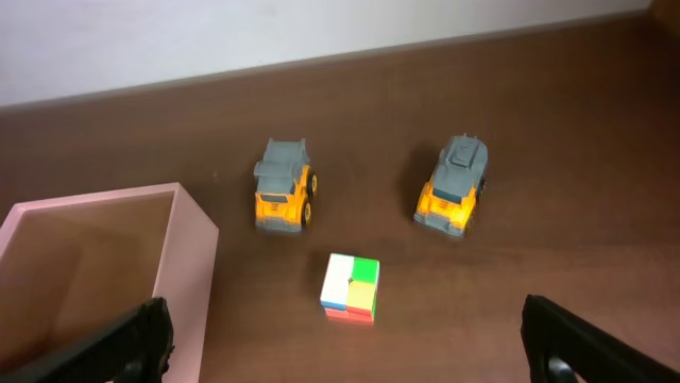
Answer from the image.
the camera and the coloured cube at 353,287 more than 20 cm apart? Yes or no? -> Yes.
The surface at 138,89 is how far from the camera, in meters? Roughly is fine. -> 0.63 m.
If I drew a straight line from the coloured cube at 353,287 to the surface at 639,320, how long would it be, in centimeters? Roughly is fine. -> 28 cm.
